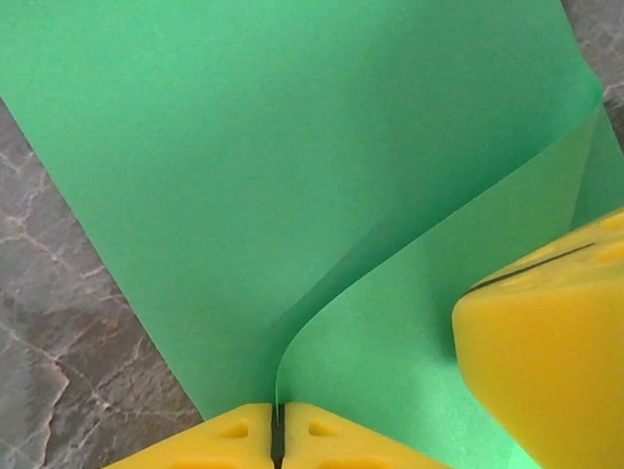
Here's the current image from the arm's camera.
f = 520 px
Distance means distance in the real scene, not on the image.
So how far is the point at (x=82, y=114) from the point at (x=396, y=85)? That's roughly 53mm.
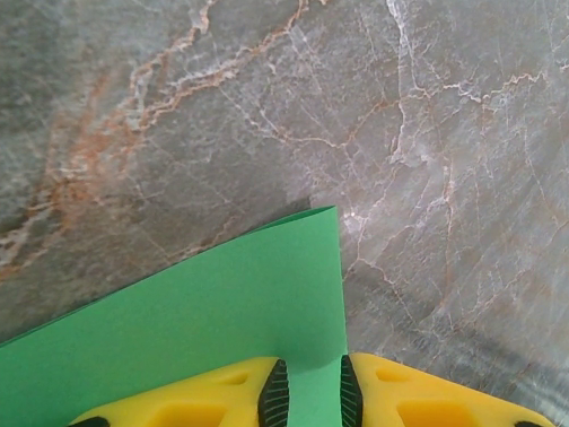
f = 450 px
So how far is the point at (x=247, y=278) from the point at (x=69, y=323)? That's roughly 29mm.
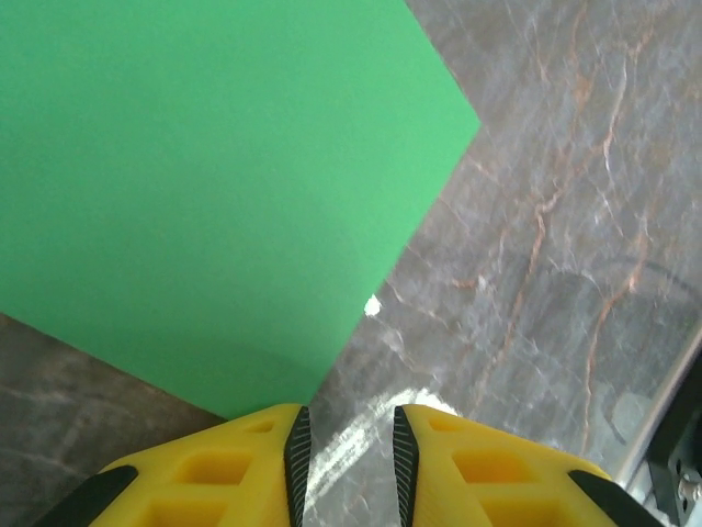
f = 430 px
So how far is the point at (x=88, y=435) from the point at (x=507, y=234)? That's roughly 116mm.
